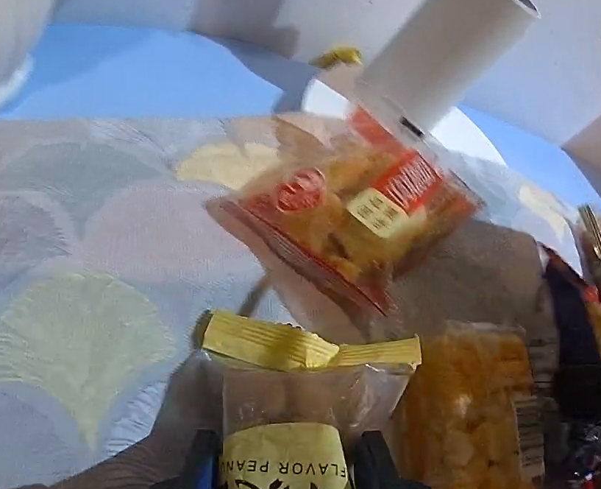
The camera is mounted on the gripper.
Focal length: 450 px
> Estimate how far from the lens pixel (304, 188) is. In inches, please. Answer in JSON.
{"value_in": 5.9}
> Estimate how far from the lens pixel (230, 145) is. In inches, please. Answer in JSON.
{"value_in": 7.1}
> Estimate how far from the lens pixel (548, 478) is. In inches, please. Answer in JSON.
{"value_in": 5.5}
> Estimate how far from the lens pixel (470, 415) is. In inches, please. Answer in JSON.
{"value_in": 5.2}
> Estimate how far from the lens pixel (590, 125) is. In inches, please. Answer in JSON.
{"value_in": 14.3}
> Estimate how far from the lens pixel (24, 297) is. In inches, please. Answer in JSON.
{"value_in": 4.6}
